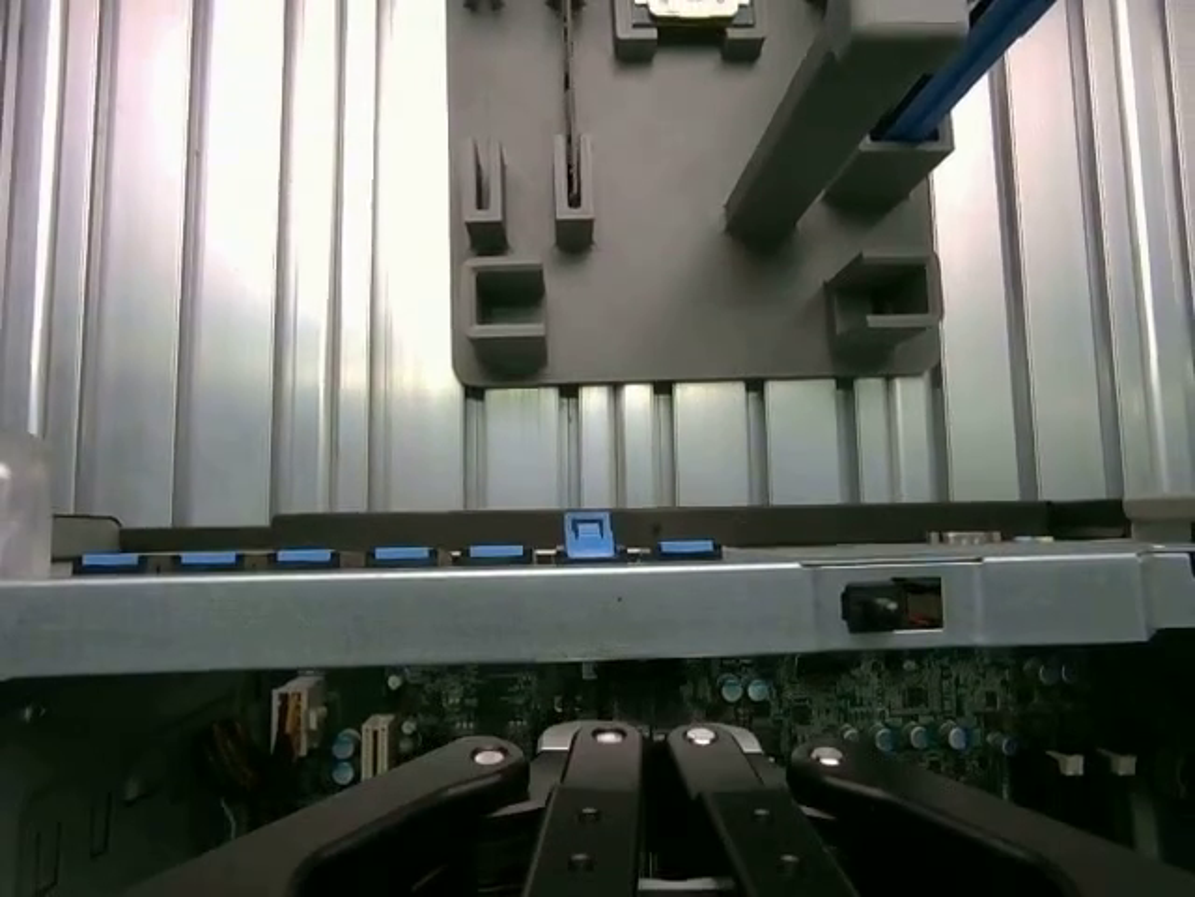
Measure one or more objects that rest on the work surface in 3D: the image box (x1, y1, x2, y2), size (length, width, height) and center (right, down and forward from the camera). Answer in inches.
1. gray plastic tool holder: [463, 258, 547, 376]; [1.4, 1.2, 1.7]; [-1.4, -2.0, 11.7] in
2. gray plastic tool holder: [553, 135, 596, 252]; [1.7, 0.7, 0.9]; [-0.4, -4.3, 12.5] in
3. gray plastic tool holder: [822, 250, 941, 359]; [1.4, 1.3, 1.7]; [4.5, -2.2, 12.0] in

